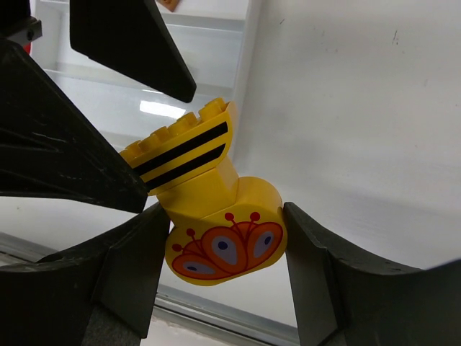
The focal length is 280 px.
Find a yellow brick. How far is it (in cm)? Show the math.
Location: (209, 216)
Endpoints: (171, 125), (246, 274)
Span in the image = √((246 - 171)² + (274 - 125)²) = 167 px
Real span ≈ 8.0 cm
Distance = focal length · real span / span in the image = 280 · 8.0 / 167 = 13.4 cm
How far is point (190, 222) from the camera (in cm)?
13.1
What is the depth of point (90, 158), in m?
0.09
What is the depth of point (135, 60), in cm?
16.0
